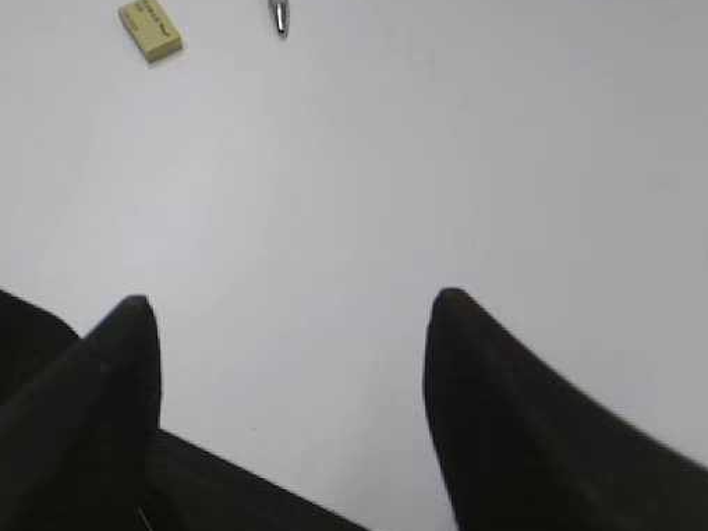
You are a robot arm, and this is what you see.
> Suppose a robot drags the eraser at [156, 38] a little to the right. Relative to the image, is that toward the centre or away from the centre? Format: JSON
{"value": "toward the centre"}
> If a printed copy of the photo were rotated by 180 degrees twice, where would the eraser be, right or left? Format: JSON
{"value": "left"}
